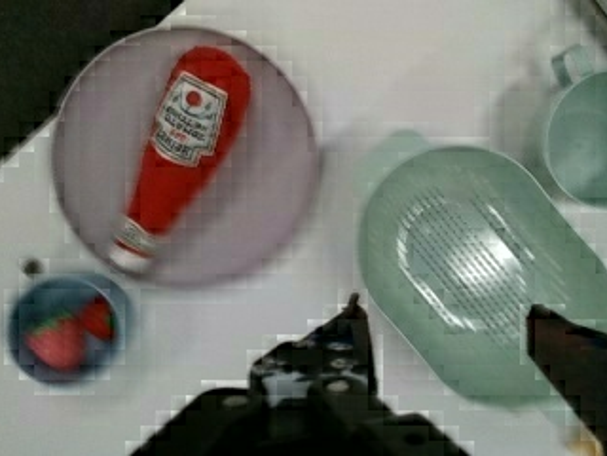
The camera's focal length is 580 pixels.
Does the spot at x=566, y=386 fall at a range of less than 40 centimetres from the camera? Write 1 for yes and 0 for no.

1

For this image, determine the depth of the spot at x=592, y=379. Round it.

14 centimetres

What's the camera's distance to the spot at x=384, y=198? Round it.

57 centimetres

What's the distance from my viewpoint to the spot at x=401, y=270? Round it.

57 centimetres

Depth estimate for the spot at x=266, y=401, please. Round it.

11 centimetres

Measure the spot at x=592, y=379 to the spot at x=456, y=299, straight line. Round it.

44 centimetres

